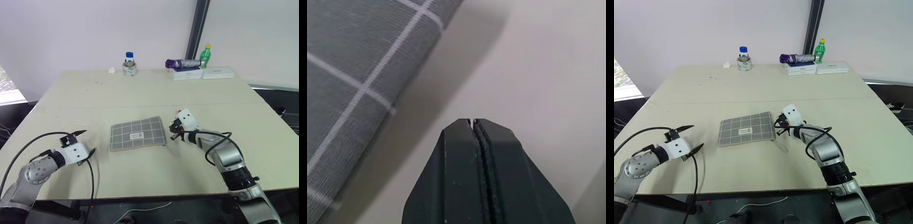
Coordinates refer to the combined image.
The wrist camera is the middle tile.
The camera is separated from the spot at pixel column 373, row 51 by 12.1 cm.
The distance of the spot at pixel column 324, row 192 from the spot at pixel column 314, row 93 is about 3.3 cm.
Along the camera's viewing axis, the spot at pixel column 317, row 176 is 10.7 cm out.
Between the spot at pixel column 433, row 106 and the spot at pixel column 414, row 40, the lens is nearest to the spot at pixel column 414, row 40.
